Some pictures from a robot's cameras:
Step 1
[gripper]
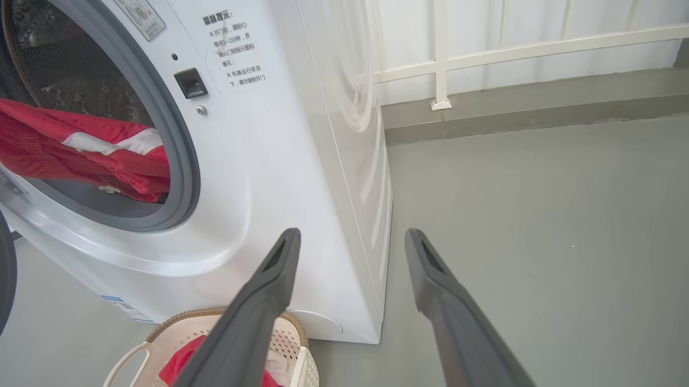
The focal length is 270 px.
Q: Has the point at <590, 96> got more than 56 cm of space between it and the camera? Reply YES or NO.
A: YES
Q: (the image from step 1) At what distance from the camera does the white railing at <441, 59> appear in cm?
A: 94.7 cm
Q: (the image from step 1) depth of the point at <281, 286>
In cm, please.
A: 8.4 cm
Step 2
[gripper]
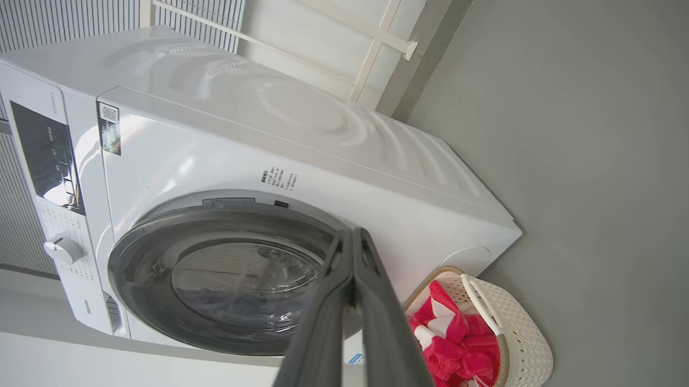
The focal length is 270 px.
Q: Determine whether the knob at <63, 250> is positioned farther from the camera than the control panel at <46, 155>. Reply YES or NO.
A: YES
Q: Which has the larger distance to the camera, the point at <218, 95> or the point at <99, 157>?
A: The point at <218, 95>
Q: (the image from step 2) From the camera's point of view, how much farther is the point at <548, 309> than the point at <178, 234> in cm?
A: 5.8 cm
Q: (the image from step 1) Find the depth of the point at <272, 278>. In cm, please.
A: 8.1 cm
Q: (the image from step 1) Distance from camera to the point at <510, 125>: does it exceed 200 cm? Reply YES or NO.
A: NO
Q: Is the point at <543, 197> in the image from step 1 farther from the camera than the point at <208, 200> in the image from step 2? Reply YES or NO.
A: YES
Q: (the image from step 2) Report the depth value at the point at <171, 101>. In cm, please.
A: 35.8 cm
